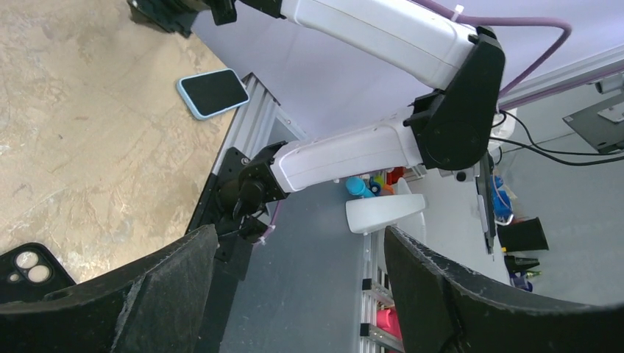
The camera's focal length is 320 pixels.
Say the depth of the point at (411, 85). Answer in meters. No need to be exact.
0.65 meters.
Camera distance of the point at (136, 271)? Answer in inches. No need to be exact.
4 inches.
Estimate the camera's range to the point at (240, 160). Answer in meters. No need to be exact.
0.58 meters.
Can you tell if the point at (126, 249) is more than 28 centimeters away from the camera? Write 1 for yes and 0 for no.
1
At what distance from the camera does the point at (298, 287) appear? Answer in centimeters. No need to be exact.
63 centimeters.
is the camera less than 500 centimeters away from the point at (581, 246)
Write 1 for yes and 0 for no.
1
